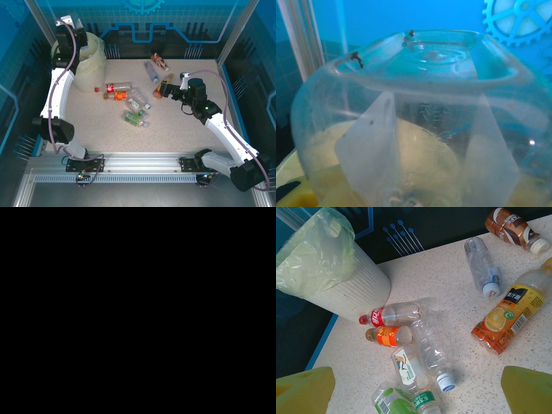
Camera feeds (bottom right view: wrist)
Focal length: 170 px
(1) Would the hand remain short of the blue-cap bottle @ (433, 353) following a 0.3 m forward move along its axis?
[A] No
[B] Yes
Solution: [A] No
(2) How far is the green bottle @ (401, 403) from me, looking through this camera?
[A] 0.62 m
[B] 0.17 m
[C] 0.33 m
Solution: [C] 0.33 m
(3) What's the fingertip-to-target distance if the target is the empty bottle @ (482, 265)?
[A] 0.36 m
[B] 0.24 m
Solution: [A] 0.36 m
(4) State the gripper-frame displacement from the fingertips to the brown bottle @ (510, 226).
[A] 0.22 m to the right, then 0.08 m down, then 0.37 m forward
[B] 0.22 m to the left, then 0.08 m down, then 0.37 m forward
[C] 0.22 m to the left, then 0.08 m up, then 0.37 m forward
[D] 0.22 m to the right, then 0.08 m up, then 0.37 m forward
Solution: [D] 0.22 m to the right, then 0.08 m up, then 0.37 m forward
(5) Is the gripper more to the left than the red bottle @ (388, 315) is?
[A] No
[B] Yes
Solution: [A] No
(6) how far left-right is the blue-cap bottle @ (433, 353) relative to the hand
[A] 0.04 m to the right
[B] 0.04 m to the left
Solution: [A] 0.04 m to the right
